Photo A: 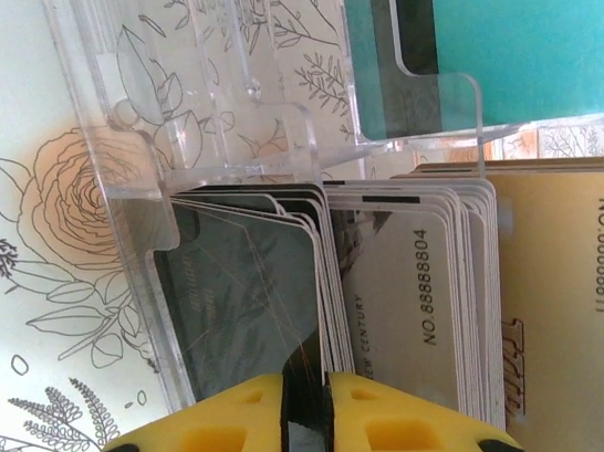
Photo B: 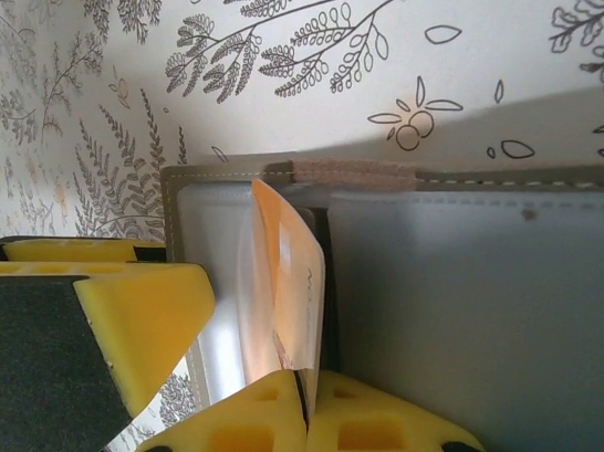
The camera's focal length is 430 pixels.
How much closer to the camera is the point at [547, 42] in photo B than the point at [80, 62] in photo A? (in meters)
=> 0.043
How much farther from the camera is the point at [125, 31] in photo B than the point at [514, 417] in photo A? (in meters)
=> 0.042
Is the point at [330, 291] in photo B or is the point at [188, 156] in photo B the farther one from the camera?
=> point at [188, 156] in photo B
